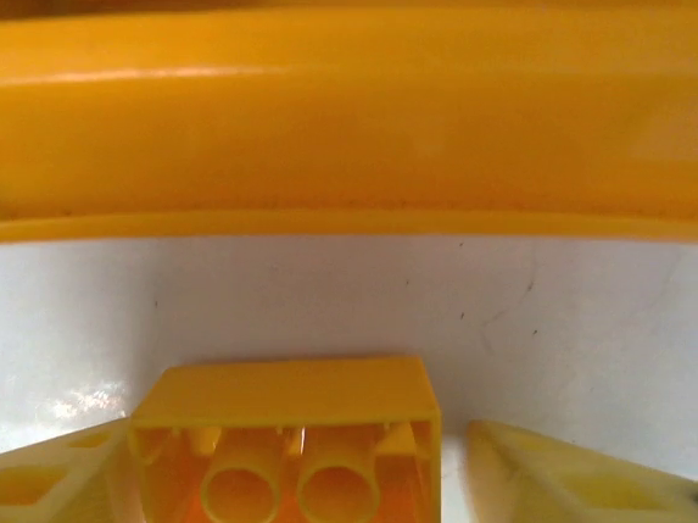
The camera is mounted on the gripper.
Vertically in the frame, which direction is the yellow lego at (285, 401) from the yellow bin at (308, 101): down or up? down
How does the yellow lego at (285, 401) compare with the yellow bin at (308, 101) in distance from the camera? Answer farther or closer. farther
